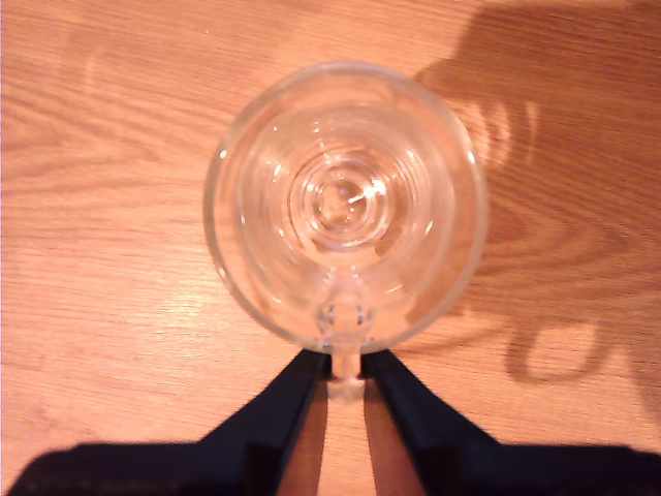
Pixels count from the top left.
Input: In this photo, does the spot at pixel (71, 55) lie less than 300 millimeters from the point the shot was taken from?
Output: yes
Input: From the spot at pixel (146, 332), how far is the spot at pixel (71, 55)? Reply in plain English.
Output: Somewhere around 134 millimeters.
Input: how far apart the spot at pixel (238, 35) and the spot at pixel (324, 20)
Reply in plain English.
Output: Just about 40 millimeters.
